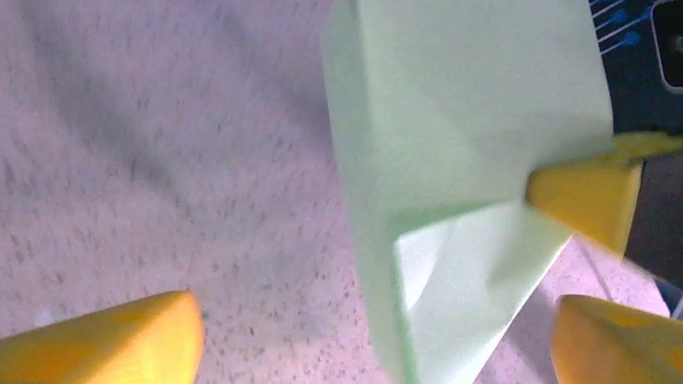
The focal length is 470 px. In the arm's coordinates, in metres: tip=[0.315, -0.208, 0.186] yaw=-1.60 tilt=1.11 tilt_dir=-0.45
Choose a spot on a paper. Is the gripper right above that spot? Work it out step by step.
Paper: pixel (465, 78)
Where the gripper would land: (127, 358)
Gap right in the image ~ 0.061 m
Gap up in the image ~ 0.097 m
Image right, in the arm's axes = (cos(yaw), sin(yaw)) = (cos(-1.60), sin(-1.60)) = (-0.029, -1.000)
Image up, in the arm's axes = (-sin(yaw), cos(yaw)) = (1.000, -0.029)
Move = gap right * image right + gap up * image up = 0.061 * (-0.029, -1.000) + 0.097 * (1.000, -0.029) = (0.095, -0.064) m
New position = tip + move = (0.315, -0.208) + (0.095, -0.064) = (0.410, -0.272) m
Distance to move = sqrt(0.095**2 + (-0.064)**2) = 0.115 m
Lined up (within 0.02 m)? 0.115 >= 0.02, so no
